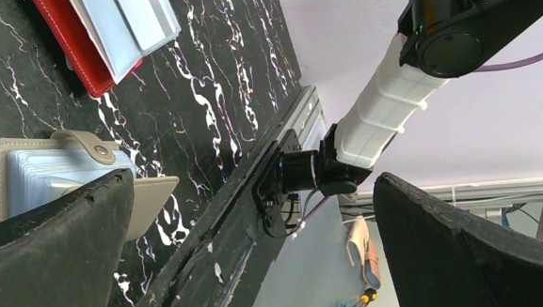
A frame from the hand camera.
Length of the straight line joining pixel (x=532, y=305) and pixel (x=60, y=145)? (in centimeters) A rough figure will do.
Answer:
29 centimeters.
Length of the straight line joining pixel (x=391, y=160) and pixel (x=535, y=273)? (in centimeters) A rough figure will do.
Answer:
88 centimeters.
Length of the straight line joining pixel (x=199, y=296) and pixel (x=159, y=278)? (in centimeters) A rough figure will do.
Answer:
7 centimeters.
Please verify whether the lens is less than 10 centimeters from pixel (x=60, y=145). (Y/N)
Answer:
N.
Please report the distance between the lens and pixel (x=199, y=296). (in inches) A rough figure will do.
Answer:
17 inches.
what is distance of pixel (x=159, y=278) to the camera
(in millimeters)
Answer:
383 millimeters.
